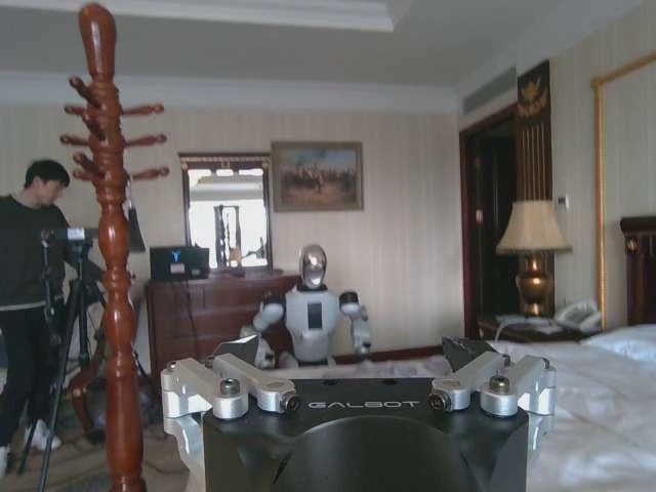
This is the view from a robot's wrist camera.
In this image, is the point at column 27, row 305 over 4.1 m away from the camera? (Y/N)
N.
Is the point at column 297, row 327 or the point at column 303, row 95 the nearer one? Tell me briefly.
The point at column 297, row 327 is closer.
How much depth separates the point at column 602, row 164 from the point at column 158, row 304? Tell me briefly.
Approximately 0.57 m.
